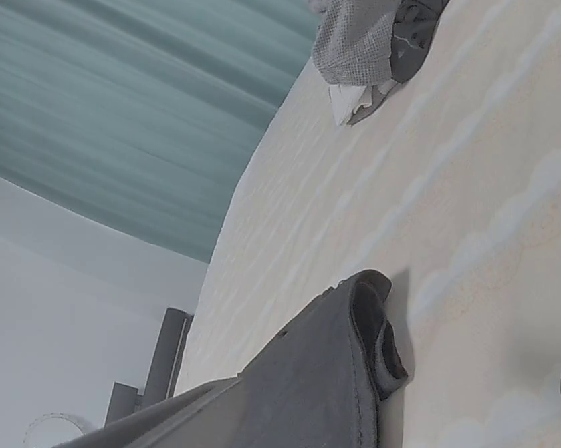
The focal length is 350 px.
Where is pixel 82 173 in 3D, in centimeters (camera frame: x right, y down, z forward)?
(-142.7, -33.7, 243.8)

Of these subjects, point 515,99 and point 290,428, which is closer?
point 515,99

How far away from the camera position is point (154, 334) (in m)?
2.864

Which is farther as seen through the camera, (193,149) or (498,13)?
(193,149)

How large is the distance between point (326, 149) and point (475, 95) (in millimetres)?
280

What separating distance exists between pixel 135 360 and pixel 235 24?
2470mm

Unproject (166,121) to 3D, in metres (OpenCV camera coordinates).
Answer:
(-0.677, -0.570, 2.007)

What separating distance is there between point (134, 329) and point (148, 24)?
2.235 metres

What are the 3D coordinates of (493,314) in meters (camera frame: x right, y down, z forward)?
(0.084, 0.039, 0.120)

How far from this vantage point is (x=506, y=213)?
0.429 feet

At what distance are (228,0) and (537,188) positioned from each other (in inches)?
66.60

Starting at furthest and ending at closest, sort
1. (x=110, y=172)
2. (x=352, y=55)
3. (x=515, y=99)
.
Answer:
(x=110, y=172)
(x=352, y=55)
(x=515, y=99)

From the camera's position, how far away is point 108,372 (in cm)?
257.1

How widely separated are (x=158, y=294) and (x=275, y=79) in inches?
73.08

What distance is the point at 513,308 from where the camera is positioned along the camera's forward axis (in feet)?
0.366

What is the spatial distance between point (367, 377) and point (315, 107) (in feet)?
1.933

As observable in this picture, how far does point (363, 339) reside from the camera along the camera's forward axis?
0.179m

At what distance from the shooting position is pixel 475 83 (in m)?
0.185

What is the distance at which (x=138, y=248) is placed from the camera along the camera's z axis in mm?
2855

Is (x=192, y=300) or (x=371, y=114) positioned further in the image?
(x=192, y=300)

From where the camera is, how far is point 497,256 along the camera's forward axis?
0.128 m

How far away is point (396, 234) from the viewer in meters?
0.216

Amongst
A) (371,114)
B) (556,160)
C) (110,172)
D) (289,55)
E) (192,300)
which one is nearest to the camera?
(556,160)
